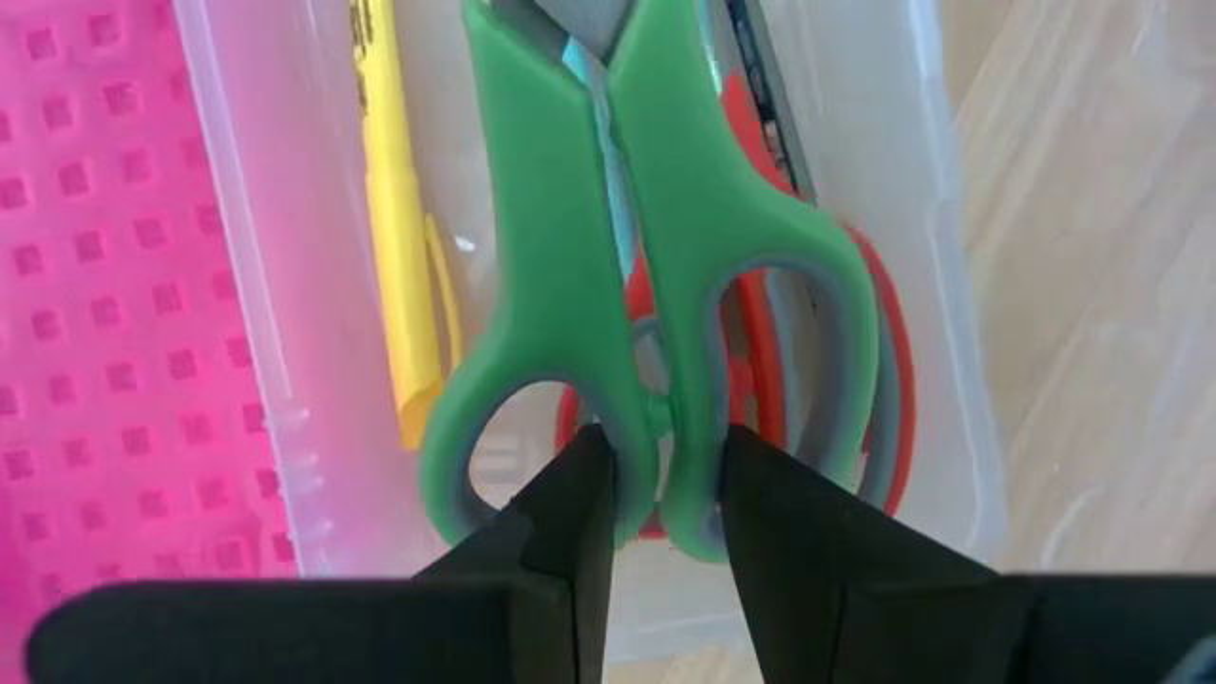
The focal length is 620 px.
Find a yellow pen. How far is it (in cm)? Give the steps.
Location: (403, 225)
Edge pixels: (374, 225), (432, 217)
Span in pixels = sqrt((432 - 374)^2 + (225 - 217)^2) = 59 px
Real span: about 1.3 cm
Distance = focal length * real span / span in pixels = 620 * 1.3 / 59 = 13.7 cm
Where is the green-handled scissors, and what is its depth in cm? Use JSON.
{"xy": [724, 227], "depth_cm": 7.7}
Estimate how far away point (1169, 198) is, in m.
0.137
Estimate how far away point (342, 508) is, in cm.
12.5
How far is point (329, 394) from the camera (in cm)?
12.7
